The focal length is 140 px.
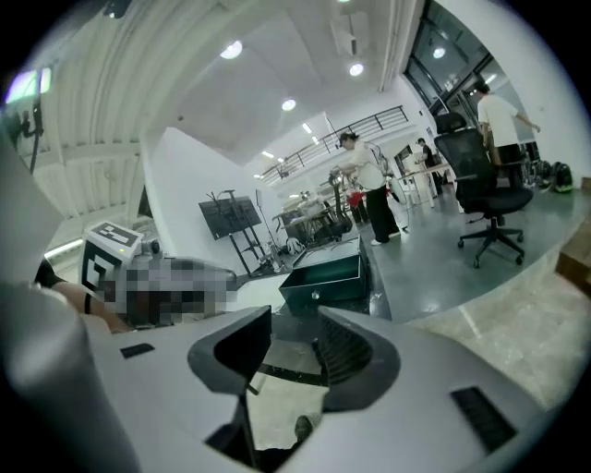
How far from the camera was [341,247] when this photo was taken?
0.487m

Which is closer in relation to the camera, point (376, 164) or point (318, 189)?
point (376, 164)

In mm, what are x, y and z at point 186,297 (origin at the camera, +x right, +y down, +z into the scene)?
(-123, 65, 129)

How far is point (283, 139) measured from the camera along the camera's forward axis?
6.178m

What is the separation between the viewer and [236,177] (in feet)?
10.746

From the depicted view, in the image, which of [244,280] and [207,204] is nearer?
[244,280]

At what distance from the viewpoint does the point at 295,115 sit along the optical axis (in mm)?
4868

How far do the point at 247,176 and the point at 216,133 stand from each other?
3.047 metres

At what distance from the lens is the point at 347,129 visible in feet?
15.838

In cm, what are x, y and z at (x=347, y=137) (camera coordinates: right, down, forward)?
(74.0, -144.4, 162.2)

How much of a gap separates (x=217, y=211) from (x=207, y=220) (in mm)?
265

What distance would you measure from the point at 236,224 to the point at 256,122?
16.683ft

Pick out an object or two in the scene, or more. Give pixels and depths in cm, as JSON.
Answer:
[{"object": "small knob", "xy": [316, 296], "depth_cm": 35.5}]

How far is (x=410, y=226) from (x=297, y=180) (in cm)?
505.5

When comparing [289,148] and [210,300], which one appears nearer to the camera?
[210,300]

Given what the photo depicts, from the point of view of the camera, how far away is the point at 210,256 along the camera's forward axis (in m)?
2.052

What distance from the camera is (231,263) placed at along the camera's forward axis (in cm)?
239.6

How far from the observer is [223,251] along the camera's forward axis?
7.614 feet
